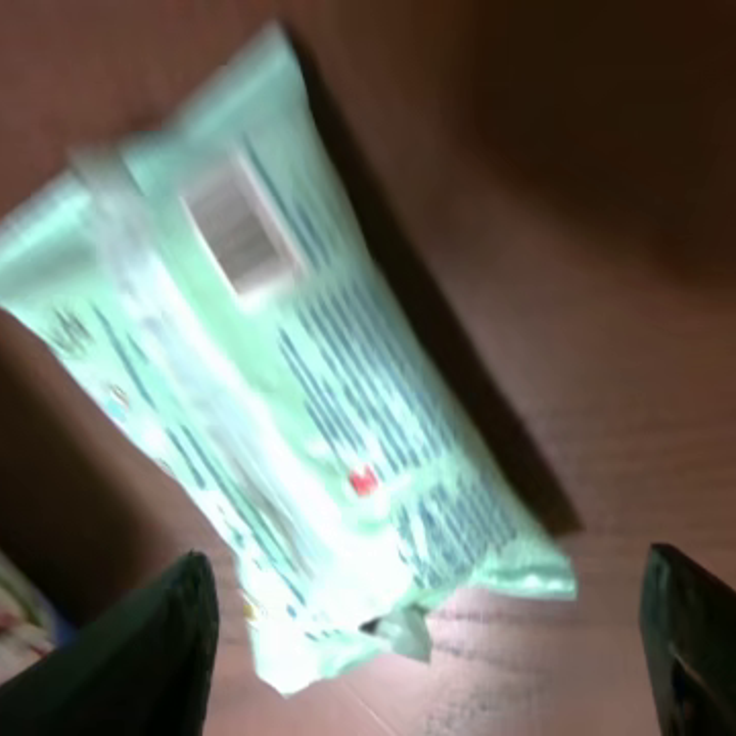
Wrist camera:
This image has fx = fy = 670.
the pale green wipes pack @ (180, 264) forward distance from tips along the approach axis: 6.4 cm
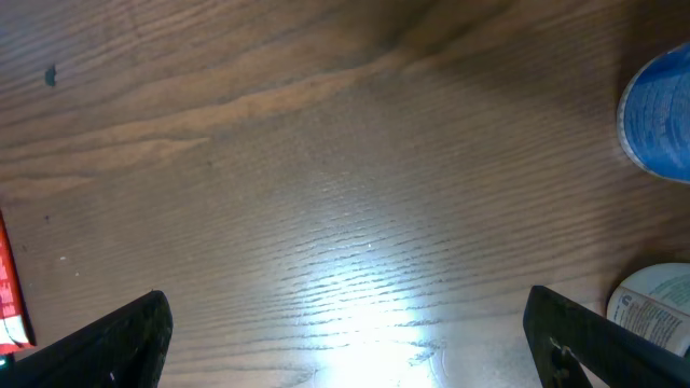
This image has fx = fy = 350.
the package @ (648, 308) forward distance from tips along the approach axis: 6.4 cm
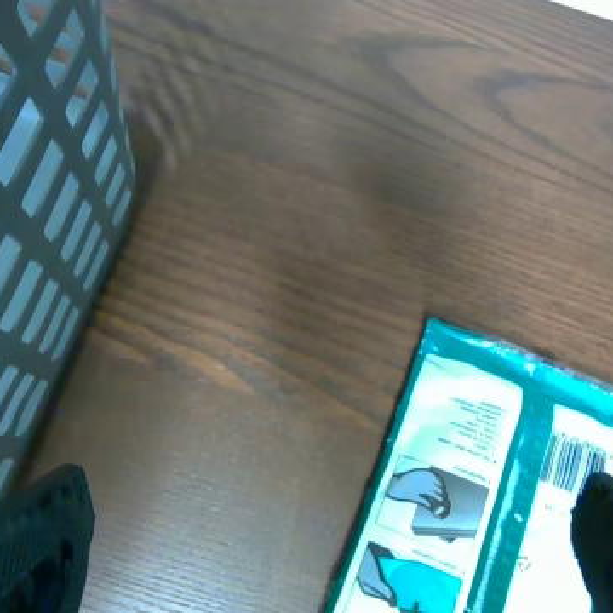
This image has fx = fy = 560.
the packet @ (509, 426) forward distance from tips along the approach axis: 17.6 cm
